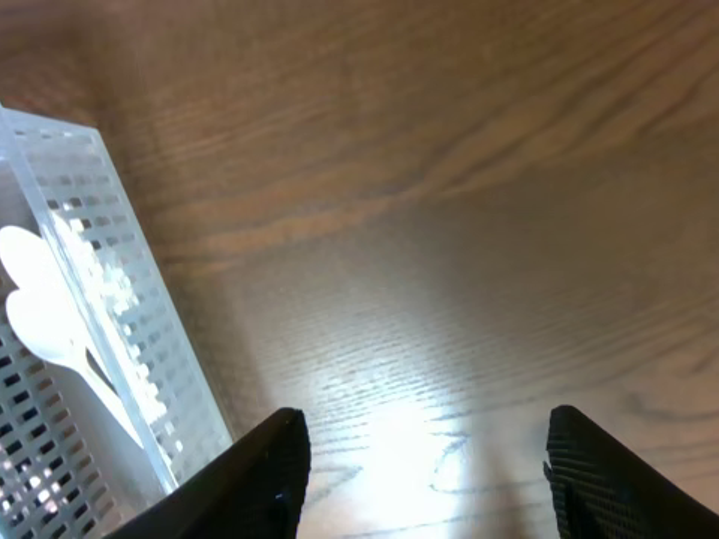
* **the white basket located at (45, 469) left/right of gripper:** Left.
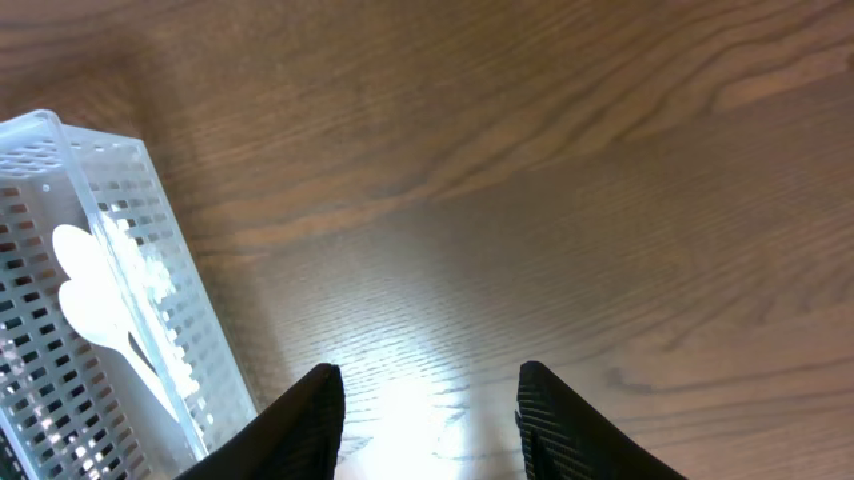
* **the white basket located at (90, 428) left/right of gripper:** Left.
